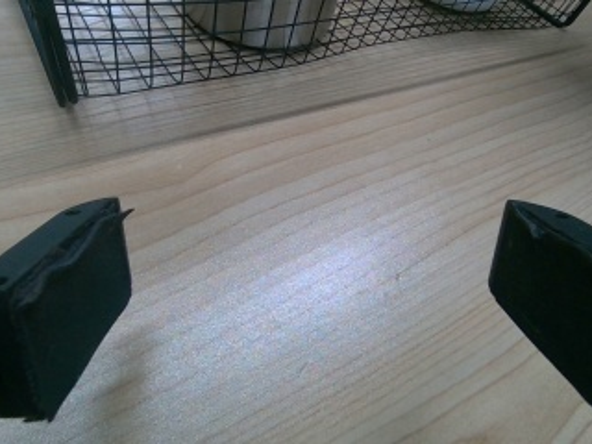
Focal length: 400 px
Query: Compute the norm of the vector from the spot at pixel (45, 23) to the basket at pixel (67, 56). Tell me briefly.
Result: ~1.3 cm
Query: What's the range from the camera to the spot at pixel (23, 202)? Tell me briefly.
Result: Around 13.1 cm.
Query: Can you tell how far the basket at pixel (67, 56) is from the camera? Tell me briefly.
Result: 13.9 cm, roughly.
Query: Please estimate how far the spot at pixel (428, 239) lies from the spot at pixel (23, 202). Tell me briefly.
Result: About 14.8 cm apart.
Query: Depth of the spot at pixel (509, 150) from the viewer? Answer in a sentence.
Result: The spot at pixel (509, 150) sits about 20.8 cm away.
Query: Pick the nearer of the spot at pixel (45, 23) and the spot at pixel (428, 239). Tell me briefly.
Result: Closer: the spot at pixel (45, 23)
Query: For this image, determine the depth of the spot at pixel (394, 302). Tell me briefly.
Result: Depth: 14.0 cm.
